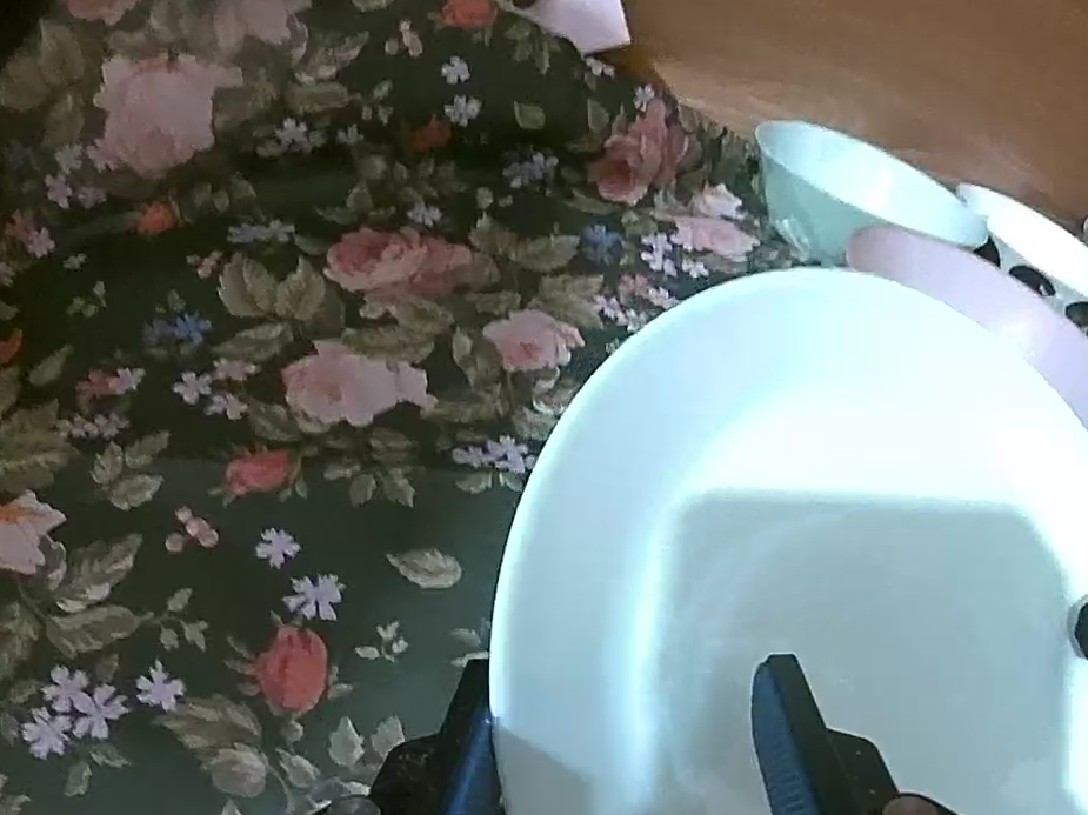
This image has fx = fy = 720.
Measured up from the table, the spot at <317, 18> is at 3in.
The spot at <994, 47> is 6in above the table.
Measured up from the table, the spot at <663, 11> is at 3in.
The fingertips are 2in off the table.
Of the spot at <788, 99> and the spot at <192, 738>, the spot at <788, 99> is higher.
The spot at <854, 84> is 3in above the table.
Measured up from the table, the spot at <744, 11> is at 4in.
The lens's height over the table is 6in.
